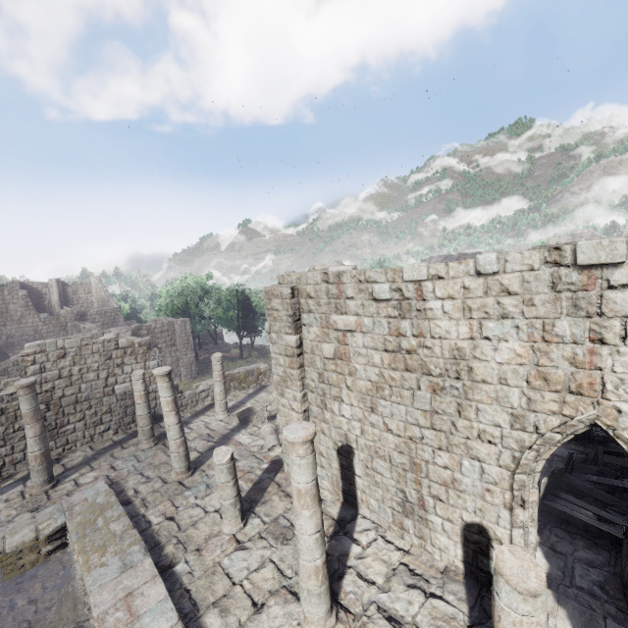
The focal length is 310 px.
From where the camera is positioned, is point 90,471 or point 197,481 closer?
point 197,481

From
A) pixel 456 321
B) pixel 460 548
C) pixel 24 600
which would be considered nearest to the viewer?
pixel 456 321

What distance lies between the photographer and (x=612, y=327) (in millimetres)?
4688

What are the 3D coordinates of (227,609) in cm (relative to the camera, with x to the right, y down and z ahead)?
(-180, 614, 652)

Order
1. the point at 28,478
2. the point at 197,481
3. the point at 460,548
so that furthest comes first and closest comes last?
the point at 28,478 → the point at 197,481 → the point at 460,548

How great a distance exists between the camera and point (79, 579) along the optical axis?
7.73 meters

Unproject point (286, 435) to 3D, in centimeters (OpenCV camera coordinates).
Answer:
(-50, 218, 566)

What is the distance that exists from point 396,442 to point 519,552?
418 cm

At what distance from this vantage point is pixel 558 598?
20.2 ft

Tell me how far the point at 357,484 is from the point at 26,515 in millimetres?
10546

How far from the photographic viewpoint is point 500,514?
6211mm

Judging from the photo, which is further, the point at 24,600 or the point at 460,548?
the point at 24,600

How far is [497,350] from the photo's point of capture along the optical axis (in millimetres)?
5871

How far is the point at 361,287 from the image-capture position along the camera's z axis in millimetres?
7852

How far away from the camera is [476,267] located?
587cm

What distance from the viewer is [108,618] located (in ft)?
20.3

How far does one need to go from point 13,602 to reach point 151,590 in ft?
12.2

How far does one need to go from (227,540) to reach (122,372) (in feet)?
33.7

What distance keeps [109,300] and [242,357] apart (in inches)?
894

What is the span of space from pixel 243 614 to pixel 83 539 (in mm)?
4960

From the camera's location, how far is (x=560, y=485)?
8.66 meters

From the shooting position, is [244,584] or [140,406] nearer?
[244,584]

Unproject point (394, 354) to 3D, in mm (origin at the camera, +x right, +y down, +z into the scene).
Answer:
(1917, 965, 7438)
